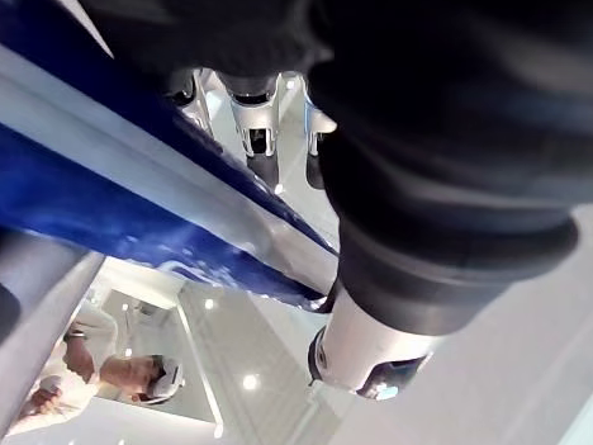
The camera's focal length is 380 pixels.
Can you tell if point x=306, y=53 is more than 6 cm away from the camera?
yep
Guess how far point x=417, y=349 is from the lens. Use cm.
approx. 12.3 cm
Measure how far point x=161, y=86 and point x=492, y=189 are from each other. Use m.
approx. 0.099 m
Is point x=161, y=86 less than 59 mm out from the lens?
nope
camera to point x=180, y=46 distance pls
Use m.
approx. 0.093 m
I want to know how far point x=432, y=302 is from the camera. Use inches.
approx. 3.6 in
